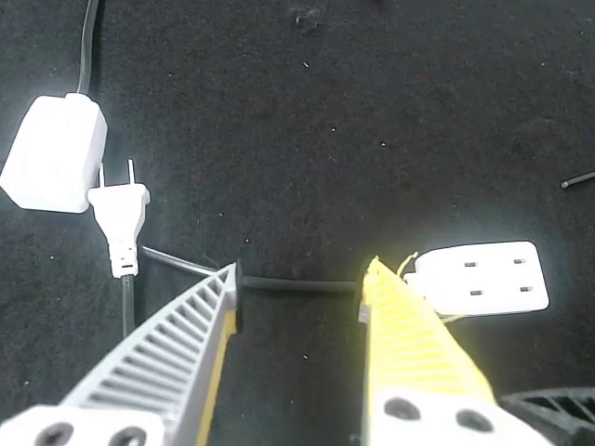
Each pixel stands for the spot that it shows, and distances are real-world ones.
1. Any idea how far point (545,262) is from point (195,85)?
20.0 cm.
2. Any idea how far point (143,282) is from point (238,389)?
6.1 cm.
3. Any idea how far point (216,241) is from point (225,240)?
0.4 cm.
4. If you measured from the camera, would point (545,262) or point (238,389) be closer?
Point (238,389).
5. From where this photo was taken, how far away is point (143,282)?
18.6 cm.
